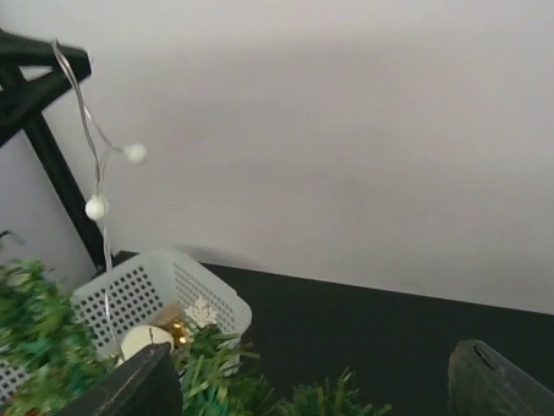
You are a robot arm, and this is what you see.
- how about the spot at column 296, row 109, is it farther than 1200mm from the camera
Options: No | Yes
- No
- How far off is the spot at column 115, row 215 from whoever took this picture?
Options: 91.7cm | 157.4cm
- 91.7cm
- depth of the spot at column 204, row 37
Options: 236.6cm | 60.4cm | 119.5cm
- 60.4cm
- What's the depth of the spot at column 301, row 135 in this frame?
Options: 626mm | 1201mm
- 626mm
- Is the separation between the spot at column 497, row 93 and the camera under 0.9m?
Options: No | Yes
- Yes
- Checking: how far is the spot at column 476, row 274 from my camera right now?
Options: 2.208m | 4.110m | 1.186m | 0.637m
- 0.637m
